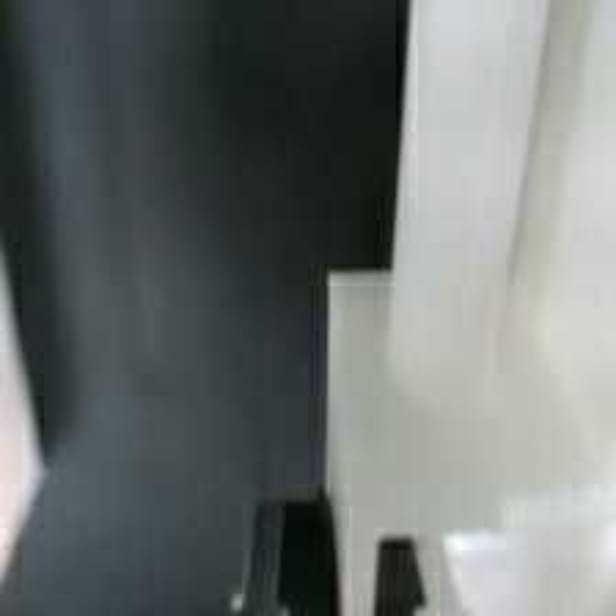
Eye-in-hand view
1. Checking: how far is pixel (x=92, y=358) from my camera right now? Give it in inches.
4.7 in
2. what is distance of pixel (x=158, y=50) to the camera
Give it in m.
0.099 m
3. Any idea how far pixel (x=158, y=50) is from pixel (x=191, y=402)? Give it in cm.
5.5 cm
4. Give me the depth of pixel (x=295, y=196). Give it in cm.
10.9 cm
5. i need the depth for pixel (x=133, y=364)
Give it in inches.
4.8 in
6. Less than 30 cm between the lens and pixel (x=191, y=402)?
Yes
